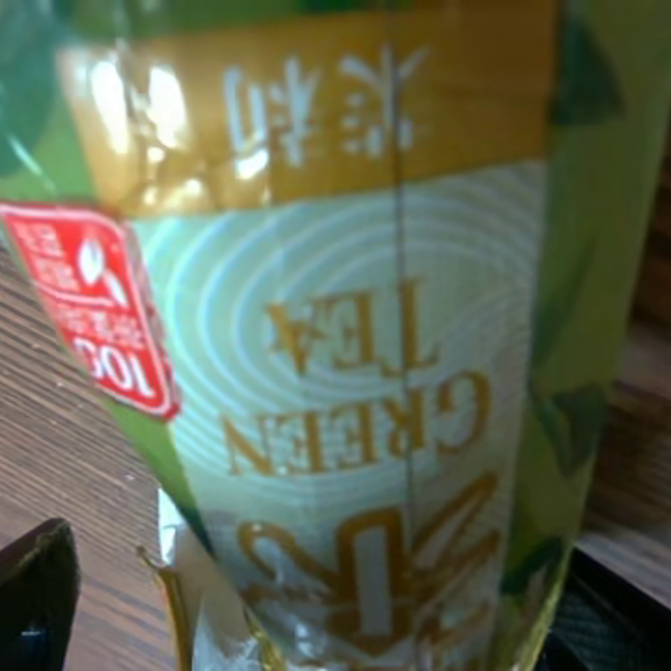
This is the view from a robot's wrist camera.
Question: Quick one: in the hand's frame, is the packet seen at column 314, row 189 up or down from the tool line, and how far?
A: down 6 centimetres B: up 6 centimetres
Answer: B

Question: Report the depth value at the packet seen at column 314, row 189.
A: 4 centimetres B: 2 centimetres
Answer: A

